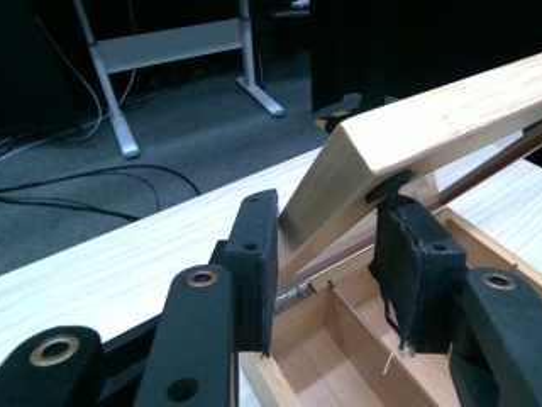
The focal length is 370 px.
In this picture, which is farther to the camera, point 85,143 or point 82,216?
point 85,143

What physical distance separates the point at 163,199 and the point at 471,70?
1223 millimetres

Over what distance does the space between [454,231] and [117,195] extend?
1.42 metres

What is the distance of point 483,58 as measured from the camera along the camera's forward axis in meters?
1.15

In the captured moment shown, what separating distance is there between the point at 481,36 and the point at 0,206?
184.0cm

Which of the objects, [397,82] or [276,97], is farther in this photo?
[276,97]

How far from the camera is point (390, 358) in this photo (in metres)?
0.25

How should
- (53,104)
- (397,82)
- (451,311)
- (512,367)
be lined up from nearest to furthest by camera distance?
(512,367) → (451,311) → (397,82) → (53,104)

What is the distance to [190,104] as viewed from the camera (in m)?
2.09

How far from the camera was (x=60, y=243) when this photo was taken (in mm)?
1324

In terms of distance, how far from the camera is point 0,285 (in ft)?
1.29

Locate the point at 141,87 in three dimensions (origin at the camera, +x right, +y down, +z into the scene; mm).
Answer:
(-766, -691, 2240)

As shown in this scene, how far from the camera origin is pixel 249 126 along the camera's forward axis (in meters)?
1.89

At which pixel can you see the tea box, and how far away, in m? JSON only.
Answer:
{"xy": [336, 340], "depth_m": 0.318}

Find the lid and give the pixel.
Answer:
[481,105]

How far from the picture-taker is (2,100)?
1.70m

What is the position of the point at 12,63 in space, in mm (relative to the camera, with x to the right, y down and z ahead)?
(-1057, -575, 1579)

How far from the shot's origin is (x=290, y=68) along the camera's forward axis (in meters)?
2.43

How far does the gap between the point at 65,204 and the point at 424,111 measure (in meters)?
1.63
